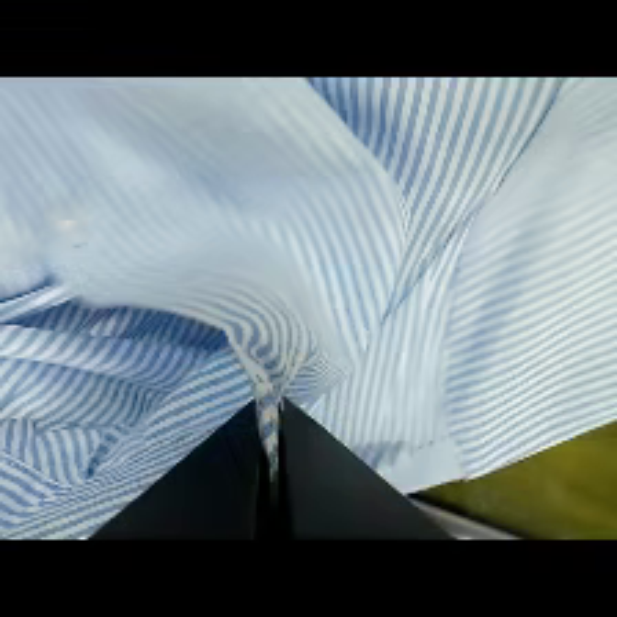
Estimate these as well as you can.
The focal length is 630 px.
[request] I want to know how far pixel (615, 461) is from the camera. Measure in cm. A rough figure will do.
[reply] 27
